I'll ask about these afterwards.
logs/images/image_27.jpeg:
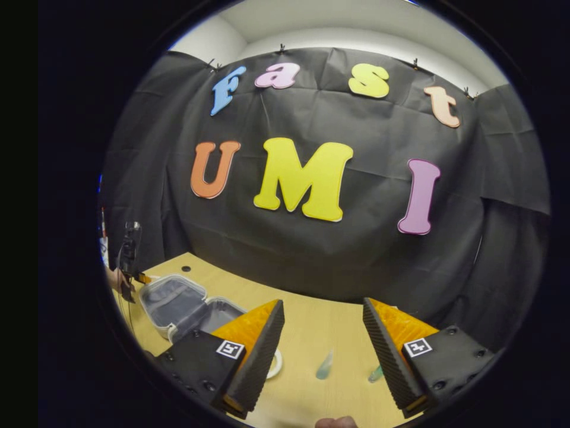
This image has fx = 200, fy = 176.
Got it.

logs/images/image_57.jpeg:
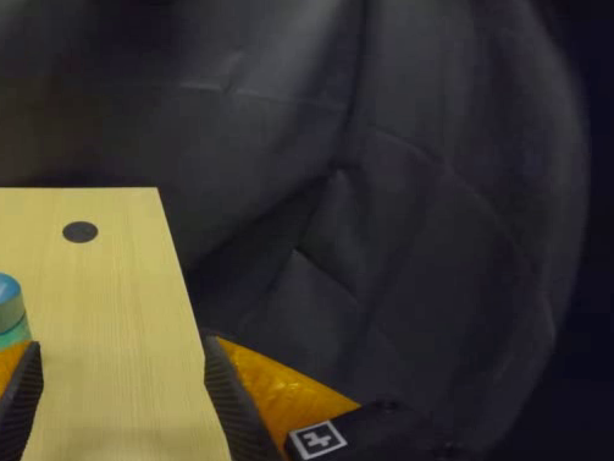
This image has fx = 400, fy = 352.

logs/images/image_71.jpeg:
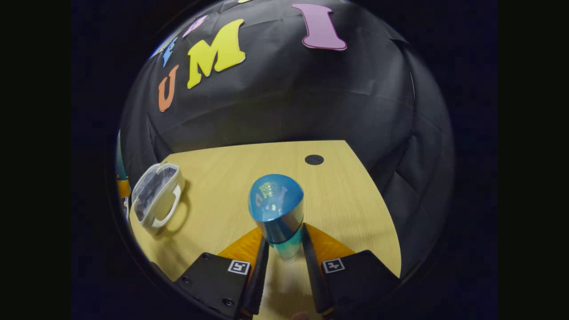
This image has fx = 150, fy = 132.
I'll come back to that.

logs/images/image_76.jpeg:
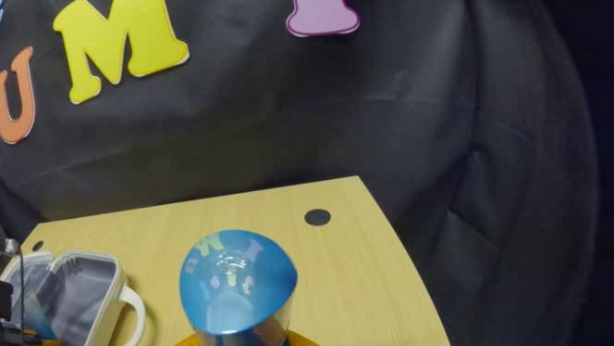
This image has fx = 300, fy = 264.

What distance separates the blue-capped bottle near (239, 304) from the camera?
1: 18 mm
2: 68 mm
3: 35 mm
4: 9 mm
2
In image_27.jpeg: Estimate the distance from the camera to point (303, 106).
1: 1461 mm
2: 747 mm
2
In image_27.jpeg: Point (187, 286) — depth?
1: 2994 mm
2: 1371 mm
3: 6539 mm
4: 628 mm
4
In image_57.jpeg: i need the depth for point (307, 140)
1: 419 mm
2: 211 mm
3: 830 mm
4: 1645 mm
3
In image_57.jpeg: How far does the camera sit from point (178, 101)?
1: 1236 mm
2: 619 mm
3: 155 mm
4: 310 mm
2
